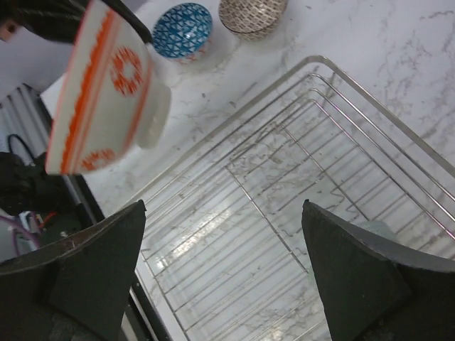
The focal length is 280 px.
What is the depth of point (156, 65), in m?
0.56
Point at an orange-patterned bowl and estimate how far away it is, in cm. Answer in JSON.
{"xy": [112, 104], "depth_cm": 15.2}
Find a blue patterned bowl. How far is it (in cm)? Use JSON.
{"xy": [182, 31], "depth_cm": 54.1}
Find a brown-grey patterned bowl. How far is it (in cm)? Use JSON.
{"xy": [252, 19], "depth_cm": 51.6}
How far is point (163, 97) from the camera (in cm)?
19.4
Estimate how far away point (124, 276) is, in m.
0.12
